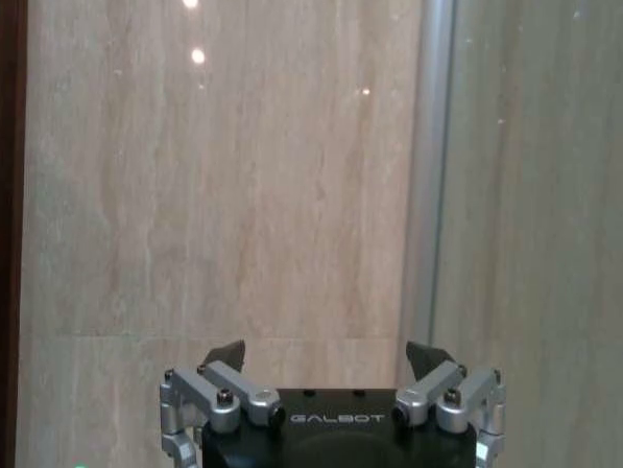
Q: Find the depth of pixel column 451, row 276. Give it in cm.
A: It's 57.7 cm away.
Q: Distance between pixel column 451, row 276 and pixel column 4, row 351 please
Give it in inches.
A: Just about 24.5 in.
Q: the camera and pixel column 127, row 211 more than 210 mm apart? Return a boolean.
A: true
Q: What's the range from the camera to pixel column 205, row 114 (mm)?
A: Pixel column 205, row 114 sits about 453 mm away.
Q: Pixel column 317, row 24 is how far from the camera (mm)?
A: 492 mm.
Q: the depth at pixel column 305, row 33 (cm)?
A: 48.8 cm from the camera.
